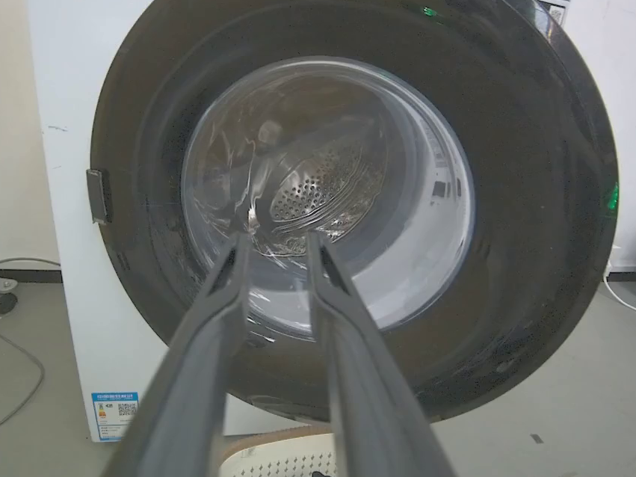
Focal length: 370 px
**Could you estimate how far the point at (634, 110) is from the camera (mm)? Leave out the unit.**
1132

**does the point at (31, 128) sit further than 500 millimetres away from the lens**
Yes.

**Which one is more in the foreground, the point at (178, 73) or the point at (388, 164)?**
point at (178, 73)

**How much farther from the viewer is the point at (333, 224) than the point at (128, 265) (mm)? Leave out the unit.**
112

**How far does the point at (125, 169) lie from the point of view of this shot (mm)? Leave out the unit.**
379

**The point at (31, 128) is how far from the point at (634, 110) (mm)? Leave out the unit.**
1694

